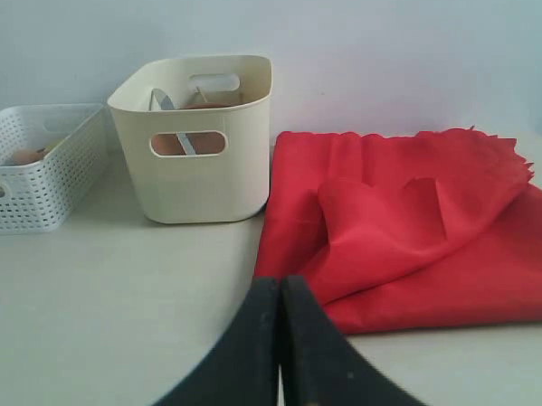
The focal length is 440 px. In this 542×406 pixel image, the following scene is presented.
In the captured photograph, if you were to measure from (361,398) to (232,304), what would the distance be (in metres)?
0.346

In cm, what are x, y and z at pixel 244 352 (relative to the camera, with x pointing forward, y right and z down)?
(8.2, -0.5, 2.7)

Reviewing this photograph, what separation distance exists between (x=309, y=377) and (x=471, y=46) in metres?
0.674

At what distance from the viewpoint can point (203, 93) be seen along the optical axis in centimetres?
66.8

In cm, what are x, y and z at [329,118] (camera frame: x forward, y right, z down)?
(69.6, 9.3, -13.3)

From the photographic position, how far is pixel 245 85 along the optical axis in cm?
65.9

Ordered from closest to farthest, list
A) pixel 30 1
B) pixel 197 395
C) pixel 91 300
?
pixel 197 395 < pixel 91 300 < pixel 30 1

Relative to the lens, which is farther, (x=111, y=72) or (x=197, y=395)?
(x=111, y=72)

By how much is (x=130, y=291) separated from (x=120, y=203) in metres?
0.181

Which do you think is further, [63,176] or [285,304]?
[63,176]

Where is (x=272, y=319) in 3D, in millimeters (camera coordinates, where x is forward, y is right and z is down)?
(94, 0, 24)

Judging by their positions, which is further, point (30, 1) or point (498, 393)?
point (30, 1)

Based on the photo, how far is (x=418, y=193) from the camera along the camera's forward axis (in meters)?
0.481

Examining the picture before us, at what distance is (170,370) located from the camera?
0.345 m

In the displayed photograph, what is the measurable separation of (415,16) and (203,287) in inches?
18.41

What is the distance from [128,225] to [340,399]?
49.6cm

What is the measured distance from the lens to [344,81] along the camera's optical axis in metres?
0.664

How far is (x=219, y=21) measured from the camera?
620 millimetres

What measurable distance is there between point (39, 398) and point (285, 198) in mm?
303

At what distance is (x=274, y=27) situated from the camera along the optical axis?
62.3 centimetres

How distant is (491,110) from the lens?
68.5cm

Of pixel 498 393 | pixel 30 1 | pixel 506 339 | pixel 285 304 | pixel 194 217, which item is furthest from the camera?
pixel 30 1

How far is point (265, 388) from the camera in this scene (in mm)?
70
